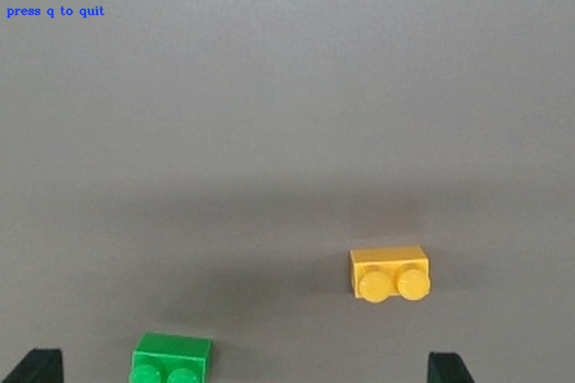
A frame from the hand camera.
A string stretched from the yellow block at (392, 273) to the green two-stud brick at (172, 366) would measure 20.3 centimeters.
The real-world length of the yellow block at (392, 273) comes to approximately 6.4 centimeters.
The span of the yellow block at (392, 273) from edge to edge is 4.2 centimeters.
